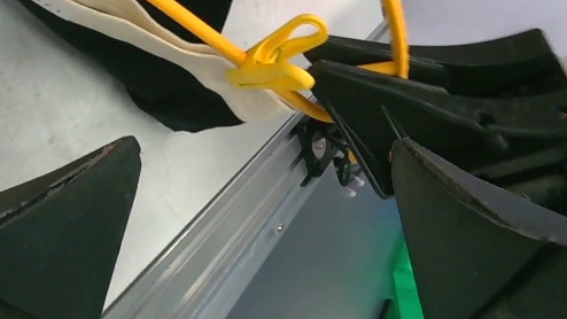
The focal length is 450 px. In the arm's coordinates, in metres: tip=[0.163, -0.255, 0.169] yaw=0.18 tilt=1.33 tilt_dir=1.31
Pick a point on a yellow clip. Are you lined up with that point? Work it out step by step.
Yellow clip: at (278, 56)
Going straight down, the gripper lands at: (17, 154)
Offset right in the image ≈ 0.038 m
Offset up in the image ≈ 0.043 m
Image right, in the arm's axes = (cos(yaw), sin(yaw)) = (cos(0.18), sin(0.18)) = (0.984, 0.179)
Image up, in the arm's axes = (-sin(yaw), cos(yaw)) = (-0.179, 0.984)
Move = offset right × image right + offset up × image up = 0.038 × (0.984, 0.179) + 0.043 × (-0.179, 0.984) = (0.030, 0.049) m
New position = tip + move = (0.163, -0.255) + (0.030, 0.049) = (0.193, -0.206) m
Length of the move = √(0.030² + 0.049²) = 0.057 m
Lined up (within 0.02 m)? 0.057 ≥ 0.02, so no
